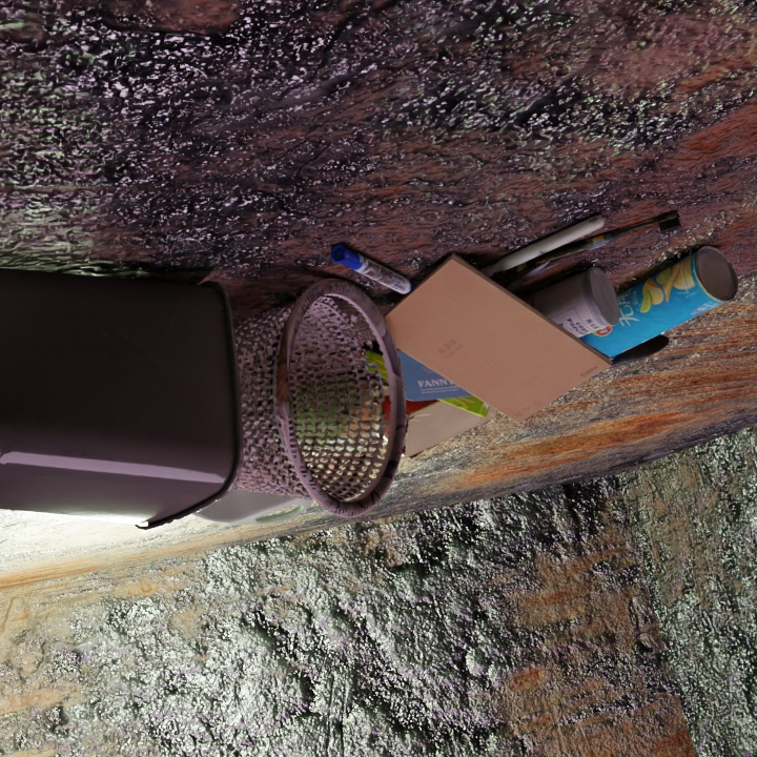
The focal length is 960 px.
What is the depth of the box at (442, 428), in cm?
128.2
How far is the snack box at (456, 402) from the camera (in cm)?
118.5
